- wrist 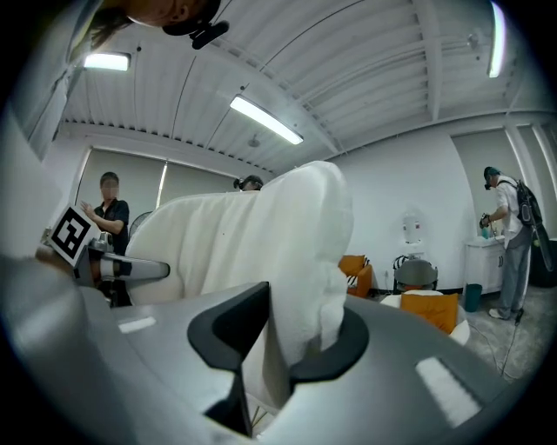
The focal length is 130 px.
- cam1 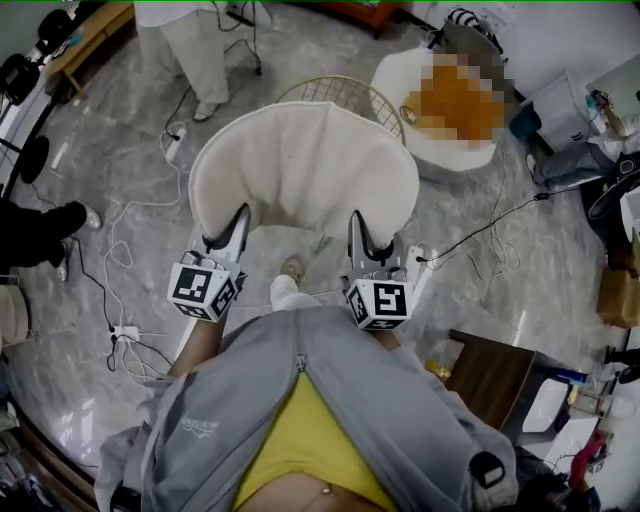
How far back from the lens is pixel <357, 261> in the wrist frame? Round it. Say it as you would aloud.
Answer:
one hundred ninety-nine centimetres
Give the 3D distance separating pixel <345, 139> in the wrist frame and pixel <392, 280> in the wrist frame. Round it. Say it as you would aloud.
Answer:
two hundred seventy-four centimetres
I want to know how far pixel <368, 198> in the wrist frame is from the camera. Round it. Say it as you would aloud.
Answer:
two hundred eleven centimetres
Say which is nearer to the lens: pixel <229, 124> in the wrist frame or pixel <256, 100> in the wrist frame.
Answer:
pixel <256, 100> in the wrist frame
